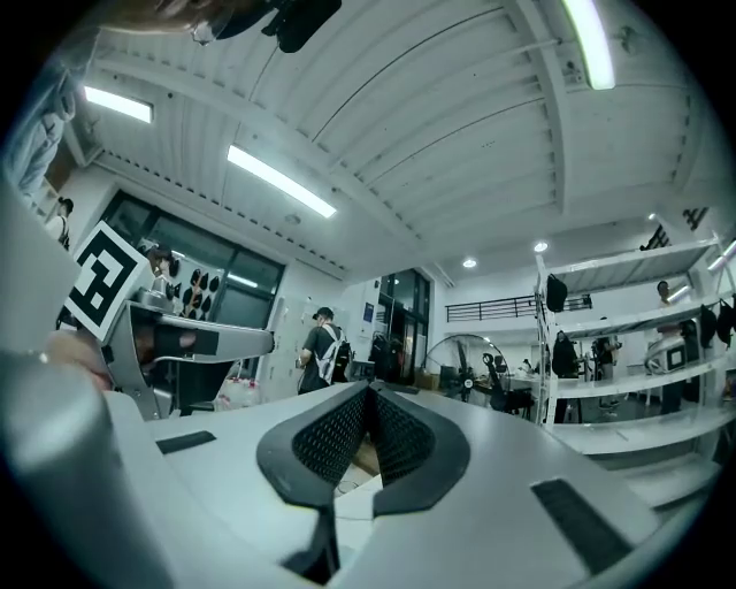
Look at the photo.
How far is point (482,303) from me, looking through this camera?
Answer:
21.2 feet.
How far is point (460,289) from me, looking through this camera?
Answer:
24.1 feet.
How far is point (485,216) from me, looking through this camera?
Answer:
5.8 feet.
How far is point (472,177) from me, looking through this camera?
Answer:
4.5 feet.
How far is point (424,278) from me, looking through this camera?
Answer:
23.8 feet.
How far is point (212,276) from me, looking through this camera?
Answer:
7.4 feet.
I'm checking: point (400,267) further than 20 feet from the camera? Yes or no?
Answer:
No.
